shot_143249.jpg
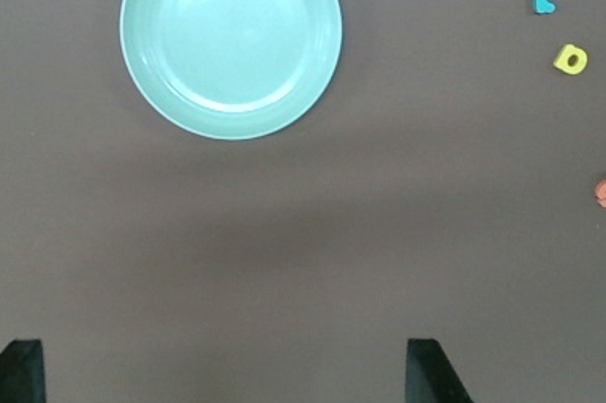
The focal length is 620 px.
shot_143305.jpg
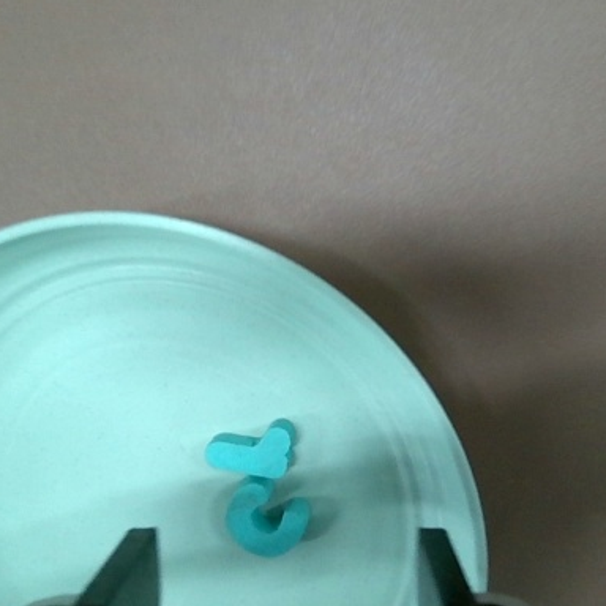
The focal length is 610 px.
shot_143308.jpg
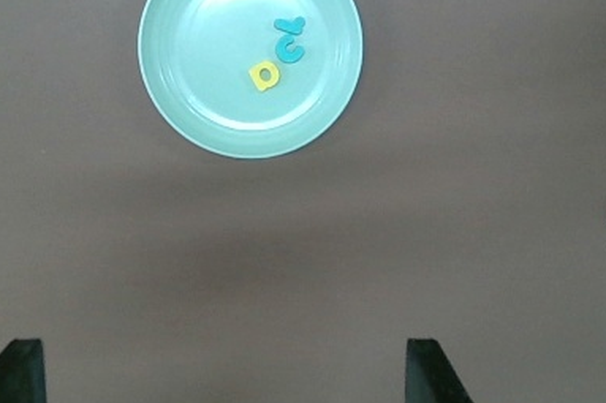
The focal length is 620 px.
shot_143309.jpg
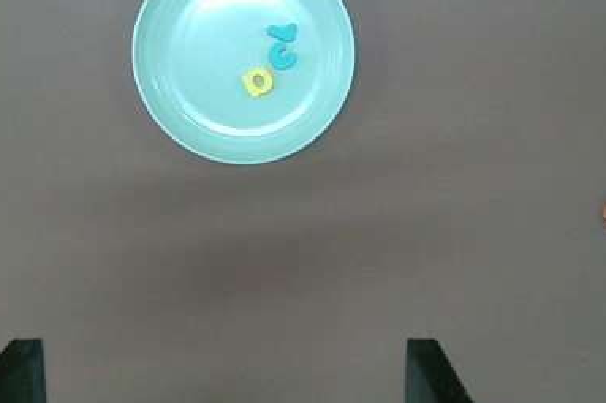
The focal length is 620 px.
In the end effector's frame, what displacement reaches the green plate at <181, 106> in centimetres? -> 6.8 cm to the left, 4.0 cm up and 40.6 cm forward
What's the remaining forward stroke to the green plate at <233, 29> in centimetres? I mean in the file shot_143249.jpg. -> 40.9 cm
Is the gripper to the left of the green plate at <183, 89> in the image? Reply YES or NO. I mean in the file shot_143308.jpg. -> NO
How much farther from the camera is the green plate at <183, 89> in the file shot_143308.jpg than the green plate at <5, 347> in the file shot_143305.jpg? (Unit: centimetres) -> 37.5 cm
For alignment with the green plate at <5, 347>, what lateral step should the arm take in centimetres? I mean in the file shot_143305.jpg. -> 8.7 cm to the left
